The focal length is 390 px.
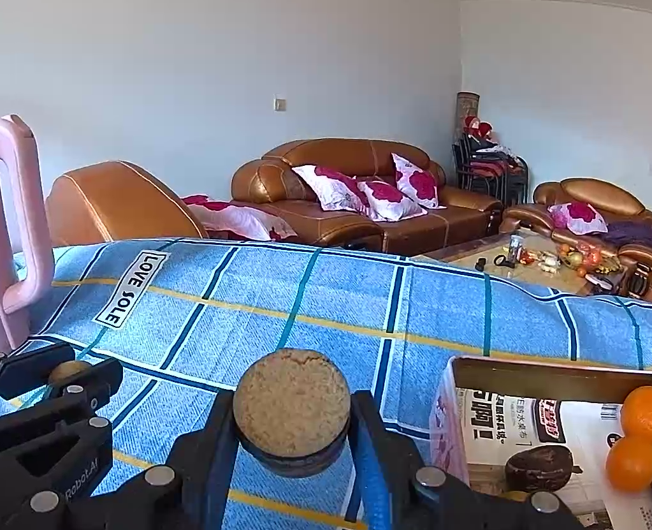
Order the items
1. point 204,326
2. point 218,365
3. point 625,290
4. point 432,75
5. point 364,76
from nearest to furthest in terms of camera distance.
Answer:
point 218,365
point 204,326
point 625,290
point 364,76
point 432,75

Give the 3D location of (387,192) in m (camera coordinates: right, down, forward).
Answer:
(0.414, -0.485, 2.564)

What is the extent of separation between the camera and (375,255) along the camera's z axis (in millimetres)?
359

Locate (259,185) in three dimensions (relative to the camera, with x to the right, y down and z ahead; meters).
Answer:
(-0.405, -0.491, 2.359)

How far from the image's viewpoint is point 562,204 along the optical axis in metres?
2.971

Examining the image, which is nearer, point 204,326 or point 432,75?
point 204,326

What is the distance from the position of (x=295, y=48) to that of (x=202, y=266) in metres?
2.716

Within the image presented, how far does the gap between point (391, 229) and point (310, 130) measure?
3.636 feet

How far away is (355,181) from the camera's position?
2510 millimetres

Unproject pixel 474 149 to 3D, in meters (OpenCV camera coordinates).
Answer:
(1.509, -1.179, 3.652)

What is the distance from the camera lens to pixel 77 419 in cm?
11.2

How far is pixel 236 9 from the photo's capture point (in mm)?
2154

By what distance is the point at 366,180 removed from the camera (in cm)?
269.2

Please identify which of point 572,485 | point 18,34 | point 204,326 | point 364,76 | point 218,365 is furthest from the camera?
point 364,76

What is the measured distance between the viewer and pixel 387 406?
248 millimetres

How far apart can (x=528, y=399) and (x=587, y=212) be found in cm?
335.3

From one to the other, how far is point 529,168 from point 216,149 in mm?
3187

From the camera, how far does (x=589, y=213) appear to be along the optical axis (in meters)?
2.780

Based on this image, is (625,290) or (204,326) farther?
(625,290)

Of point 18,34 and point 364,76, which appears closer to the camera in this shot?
point 18,34

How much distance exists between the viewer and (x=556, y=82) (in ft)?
10.756

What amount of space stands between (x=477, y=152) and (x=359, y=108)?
4.410 feet

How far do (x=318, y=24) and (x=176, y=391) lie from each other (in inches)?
120.88
